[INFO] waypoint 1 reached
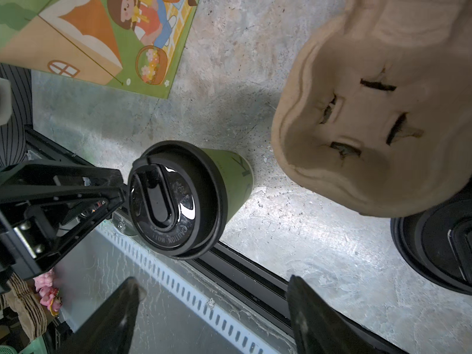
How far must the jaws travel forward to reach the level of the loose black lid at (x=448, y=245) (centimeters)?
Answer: Still 4.6 cm.
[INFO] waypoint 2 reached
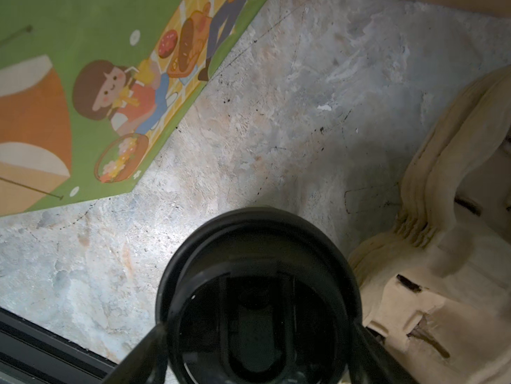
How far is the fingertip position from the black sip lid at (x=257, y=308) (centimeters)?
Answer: The fingertips are 1.9 cm from the black sip lid at (x=257, y=308).
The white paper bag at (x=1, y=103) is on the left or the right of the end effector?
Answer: From what I can see, left.
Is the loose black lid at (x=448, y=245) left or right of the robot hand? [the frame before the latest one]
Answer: Confirmed: right.
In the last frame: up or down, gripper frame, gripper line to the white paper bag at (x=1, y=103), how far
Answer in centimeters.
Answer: Estimate: 7.9 cm up.
